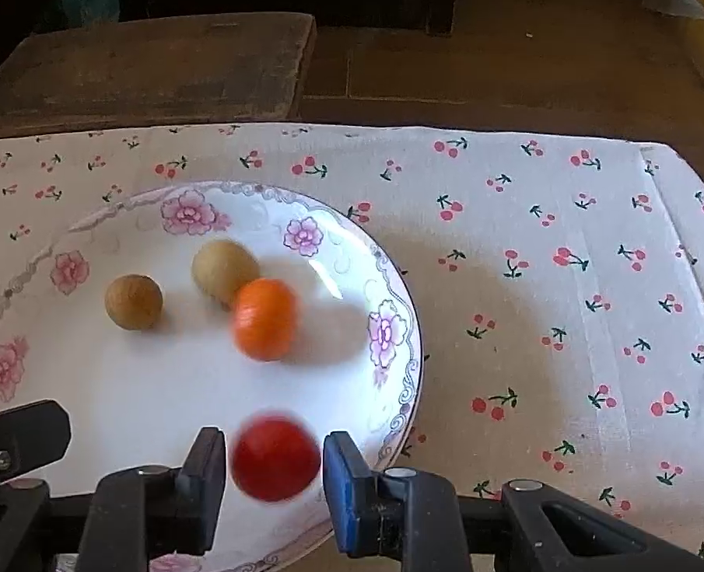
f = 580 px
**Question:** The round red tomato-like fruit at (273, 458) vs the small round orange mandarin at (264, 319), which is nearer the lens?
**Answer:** Closer: the round red tomato-like fruit

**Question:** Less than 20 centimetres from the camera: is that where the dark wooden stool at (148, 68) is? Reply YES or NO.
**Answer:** NO

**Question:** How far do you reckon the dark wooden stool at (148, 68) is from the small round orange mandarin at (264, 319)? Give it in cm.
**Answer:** roughly 27 centimetres

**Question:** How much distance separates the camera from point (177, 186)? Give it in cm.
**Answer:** Depth: 27 centimetres.

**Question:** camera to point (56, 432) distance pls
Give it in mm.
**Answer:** Maybe 153 millimetres.

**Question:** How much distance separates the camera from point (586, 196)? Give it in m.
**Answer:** Depth: 0.30 metres.

